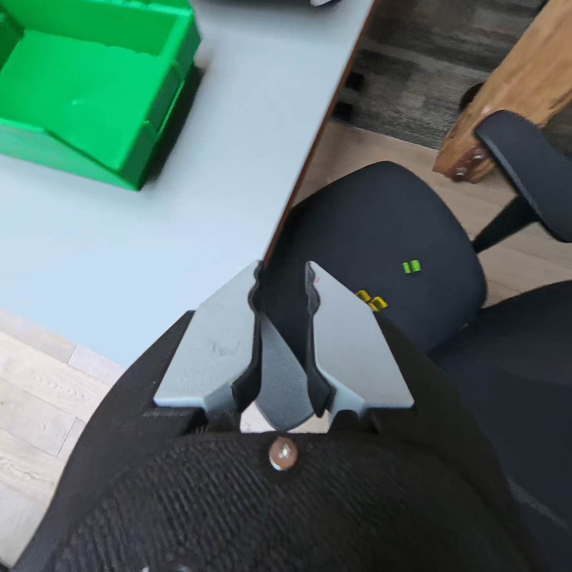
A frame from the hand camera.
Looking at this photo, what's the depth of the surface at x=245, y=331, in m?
0.085 metres

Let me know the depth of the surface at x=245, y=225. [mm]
264 millimetres

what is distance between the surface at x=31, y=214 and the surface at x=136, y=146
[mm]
167 millimetres

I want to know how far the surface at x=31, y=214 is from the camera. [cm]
28.4 centimetres

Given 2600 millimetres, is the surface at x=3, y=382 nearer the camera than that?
Yes

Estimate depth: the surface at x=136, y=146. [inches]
9.4 inches

